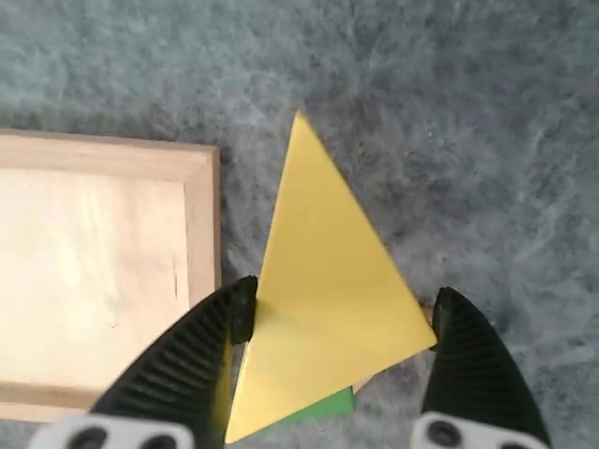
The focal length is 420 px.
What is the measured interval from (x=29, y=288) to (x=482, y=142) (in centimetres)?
16.9

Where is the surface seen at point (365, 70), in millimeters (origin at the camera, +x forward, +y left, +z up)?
(128, -17, 47)

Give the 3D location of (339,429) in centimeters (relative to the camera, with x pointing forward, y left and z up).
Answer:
(18.7, -1.4, -9.0)

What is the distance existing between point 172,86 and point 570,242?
143 millimetres

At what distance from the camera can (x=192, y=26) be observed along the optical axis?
4.89 inches

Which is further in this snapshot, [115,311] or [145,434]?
[115,311]

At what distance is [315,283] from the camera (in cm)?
11.0

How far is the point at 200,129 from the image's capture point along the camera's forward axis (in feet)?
0.45

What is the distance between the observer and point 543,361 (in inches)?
6.62

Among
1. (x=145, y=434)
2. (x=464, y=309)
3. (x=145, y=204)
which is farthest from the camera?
(x=145, y=204)

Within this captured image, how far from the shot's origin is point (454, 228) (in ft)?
0.48

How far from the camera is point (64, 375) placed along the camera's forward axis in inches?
6.89

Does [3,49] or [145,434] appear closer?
[145,434]

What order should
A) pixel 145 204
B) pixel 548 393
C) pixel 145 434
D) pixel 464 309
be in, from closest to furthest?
pixel 145 434 → pixel 464 309 → pixel 145 204 → pixel 548 393

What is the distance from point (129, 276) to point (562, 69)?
0.518 feet

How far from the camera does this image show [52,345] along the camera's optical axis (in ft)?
0.55

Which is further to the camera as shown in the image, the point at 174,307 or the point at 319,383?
the point at 174,307

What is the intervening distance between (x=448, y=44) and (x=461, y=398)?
0.10 m

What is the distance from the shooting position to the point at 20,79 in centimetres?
13.1

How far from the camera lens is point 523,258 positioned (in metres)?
0.15

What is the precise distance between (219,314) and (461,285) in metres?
0.09

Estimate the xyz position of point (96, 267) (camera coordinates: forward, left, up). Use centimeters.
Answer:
(15.4, 7.7, -1.6)

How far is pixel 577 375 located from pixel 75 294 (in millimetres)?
200
